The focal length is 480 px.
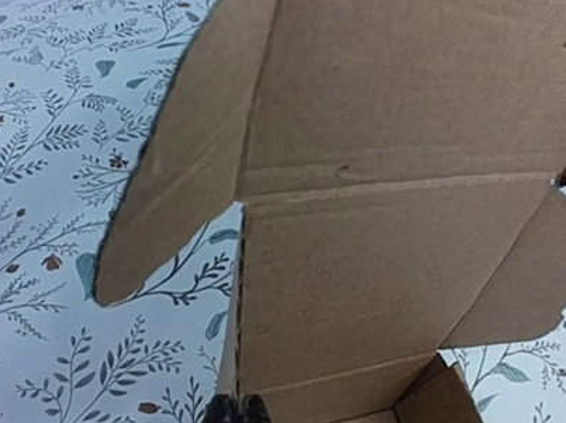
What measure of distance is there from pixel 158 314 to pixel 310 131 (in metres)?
0.200

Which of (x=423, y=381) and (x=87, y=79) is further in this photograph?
(x=87, y=79)

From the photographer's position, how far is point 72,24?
1.477 feet

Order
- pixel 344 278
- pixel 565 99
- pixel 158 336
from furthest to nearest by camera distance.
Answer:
1. pixel 158 336
2. pixel 344 278
3. pixel 565 99

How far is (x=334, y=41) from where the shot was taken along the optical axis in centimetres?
7.0

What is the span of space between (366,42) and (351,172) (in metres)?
0.030

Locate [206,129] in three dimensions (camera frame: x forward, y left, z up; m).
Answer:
(0.072, 0.012, 0.013)

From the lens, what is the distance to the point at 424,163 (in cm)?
9.9

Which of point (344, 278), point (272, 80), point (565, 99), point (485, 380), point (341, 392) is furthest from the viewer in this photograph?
point (485, 380)

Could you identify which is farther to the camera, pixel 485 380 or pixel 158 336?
pixel 485 380

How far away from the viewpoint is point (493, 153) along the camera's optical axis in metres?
0.103

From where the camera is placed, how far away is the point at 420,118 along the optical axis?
0.289 ft

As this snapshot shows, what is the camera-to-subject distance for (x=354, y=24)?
0.068 m

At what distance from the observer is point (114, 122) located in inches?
14.02

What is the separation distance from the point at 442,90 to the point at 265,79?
3.5 cm

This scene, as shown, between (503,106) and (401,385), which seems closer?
(503,106)

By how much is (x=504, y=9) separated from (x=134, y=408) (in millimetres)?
226

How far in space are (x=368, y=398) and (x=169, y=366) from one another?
4.01 inches

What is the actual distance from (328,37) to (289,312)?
81 mm

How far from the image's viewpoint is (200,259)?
0.288 metres

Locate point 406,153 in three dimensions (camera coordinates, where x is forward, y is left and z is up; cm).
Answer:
(9.5, -2.5, 1.1)

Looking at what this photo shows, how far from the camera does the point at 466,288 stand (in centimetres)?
15.2

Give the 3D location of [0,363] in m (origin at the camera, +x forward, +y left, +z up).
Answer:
(0.211, 0.144, -0.082)
